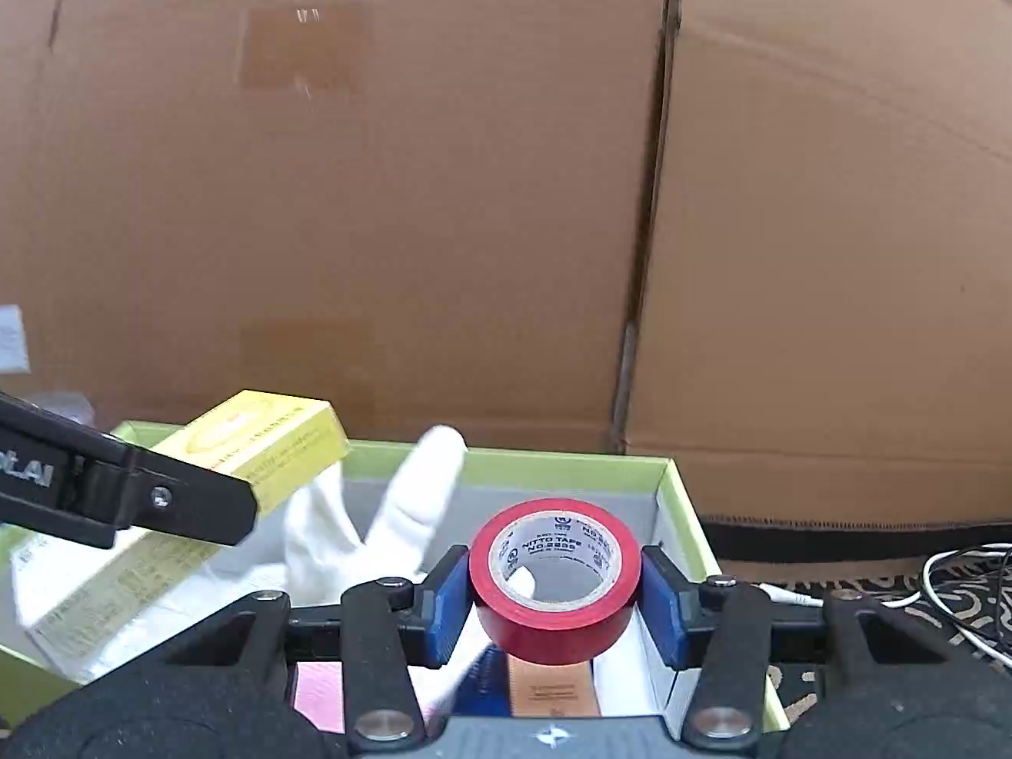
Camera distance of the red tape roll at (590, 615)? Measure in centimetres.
The red tape roll at (590, 615) sits about 11.3 centimetres away.
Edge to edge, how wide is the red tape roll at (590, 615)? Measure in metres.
About 0.036 metres.
